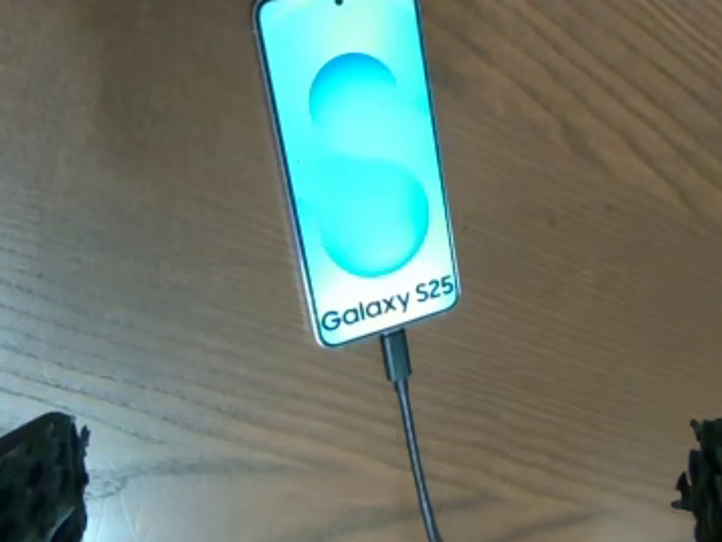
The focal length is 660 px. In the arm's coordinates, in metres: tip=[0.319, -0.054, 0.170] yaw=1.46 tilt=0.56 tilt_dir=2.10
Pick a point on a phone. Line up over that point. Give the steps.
Phone: pixel (342, 49)
Spot straight below the gripper: (174, 255)
Error right in the image ≈ 0.066 m
Error up in the image ≈ 0.080 m
Image right, in the arm's axes = (cos(yaw), sin(yaw)) = (cos(1.46), sin(1.46)) = (0.111, 0.994)
Image up, in the arm's axes = (-sin(yaw), cos(yaw)) = (-0.994, 0.111)
Move = error right × image right + error up × image up = 0.066 × (0.111, 0.994) + 0.080 × (-0.994, 0.111) = (-0.072, 0.074) m
New position = tip + move = (0.319, -0.054) + (-0.072, 0.074) = (0.247, 0.020) m
Distance to move = √((-0.072)² + 0.074²) = 0.103 m
Lined up already (within 0.02 m)? 0.103 ≥ 0.02, so no
